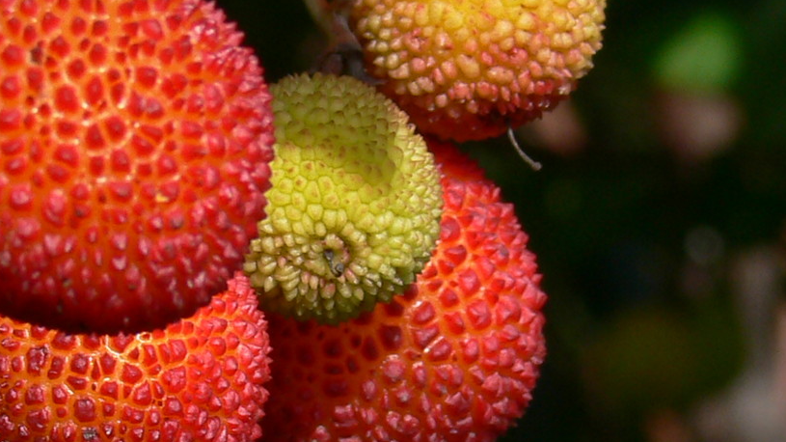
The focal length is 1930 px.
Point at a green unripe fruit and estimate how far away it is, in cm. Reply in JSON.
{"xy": [341, 201], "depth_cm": 11.1}
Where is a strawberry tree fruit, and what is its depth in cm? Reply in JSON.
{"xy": [86, 142], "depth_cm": 9.8}
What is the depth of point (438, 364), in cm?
12.0
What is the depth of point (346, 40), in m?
0.122
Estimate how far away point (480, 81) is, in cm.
11.7
